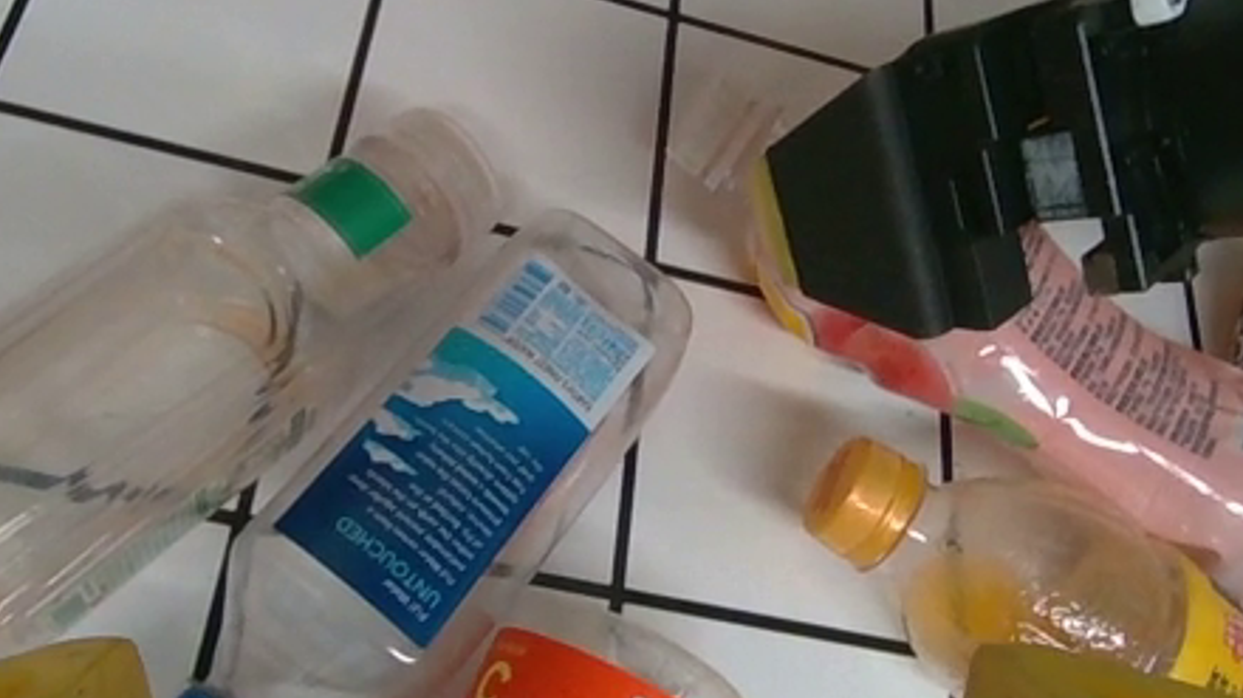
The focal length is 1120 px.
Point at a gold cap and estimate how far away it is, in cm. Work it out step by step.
Position in the image: (868, 493)
Edges: (831, 549), (899, 452)
Size in pixels = sqrt((899 - 831)^2 + (549 - 452)^2) = 118 px
Physical size: about 3.0 cm
Depth = focal length * physical size / size in pixels = 1120 * 3.0 / 118 = 28.5 cm
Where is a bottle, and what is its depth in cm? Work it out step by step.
Position in the image: (396, 543)
Edges: (315, 457), (495, 620)
Size in pixels = sqrt((495 - 315)^2 + (620 - 457)^2) = 243 px
Physical size: about 5.3 cm
Depth = focal length * physical size / size in pixels = 1120 * 5.3 / 243 = 24.4 cm
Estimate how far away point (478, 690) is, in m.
0.238
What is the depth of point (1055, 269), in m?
0.302
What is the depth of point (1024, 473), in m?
0.339
